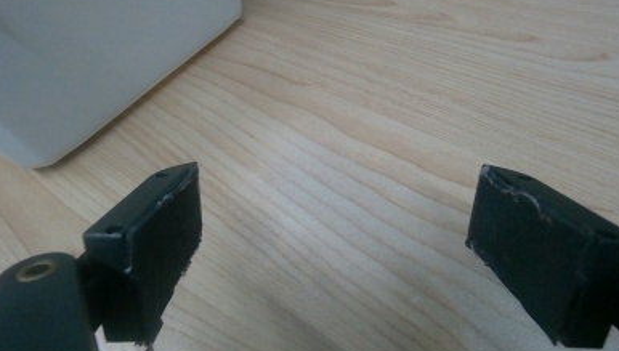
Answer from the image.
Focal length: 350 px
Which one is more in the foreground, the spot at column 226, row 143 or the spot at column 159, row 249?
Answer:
The spot at column 159, row 249 is nearer the lens.
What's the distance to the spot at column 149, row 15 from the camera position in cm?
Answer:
That's 16.6 centimetres.
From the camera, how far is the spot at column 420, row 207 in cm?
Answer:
Roughly 13.6 centimetres from the viewpoint.
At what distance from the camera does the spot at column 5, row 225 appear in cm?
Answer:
It's 14.6 centimetres away.
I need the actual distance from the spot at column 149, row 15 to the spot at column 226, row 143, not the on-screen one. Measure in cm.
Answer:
That's roughly 7.4 centimetres.
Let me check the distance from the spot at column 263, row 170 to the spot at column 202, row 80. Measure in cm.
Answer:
Straight line: 7.7 centimetres.
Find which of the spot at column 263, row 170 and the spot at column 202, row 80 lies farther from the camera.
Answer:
The spot at column 202, row 80 is more distant.
